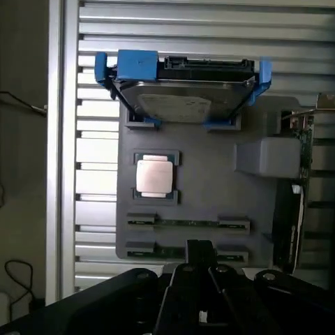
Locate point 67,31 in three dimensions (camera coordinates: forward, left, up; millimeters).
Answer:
(347, 125, 171)

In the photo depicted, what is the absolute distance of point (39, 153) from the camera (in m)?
1.23

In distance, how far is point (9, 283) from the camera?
1.27 metres

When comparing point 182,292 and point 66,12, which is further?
point 66,12

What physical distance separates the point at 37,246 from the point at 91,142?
1098 millimetres

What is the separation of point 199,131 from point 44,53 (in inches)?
44.53

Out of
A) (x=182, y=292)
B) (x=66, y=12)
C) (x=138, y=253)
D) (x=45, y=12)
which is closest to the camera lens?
(x=182, y=292)

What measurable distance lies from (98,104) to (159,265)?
0.714 ft

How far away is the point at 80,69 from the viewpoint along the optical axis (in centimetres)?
34.9

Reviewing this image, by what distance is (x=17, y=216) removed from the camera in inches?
49.13

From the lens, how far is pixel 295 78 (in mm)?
332

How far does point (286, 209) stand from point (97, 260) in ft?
0.79

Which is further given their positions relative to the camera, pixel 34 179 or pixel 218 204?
pixel 34 179

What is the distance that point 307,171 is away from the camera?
0.820ft

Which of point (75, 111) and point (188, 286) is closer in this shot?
point (188, 286)

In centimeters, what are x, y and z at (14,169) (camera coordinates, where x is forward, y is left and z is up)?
(124.0, 68.2, -1.1)

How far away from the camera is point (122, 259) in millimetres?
346

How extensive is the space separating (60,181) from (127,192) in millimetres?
90

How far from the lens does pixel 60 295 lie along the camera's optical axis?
359 millimetres

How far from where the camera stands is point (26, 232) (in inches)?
49.17

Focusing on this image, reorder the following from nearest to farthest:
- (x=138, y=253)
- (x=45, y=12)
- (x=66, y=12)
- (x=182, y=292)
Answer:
(x=182, y=292) < (x=138, y=253) < (x=66, y=12) < (x=45, y=12)

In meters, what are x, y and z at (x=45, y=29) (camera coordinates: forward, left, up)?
(1.200, 0.525, 0.595)

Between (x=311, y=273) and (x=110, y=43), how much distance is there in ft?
1.26
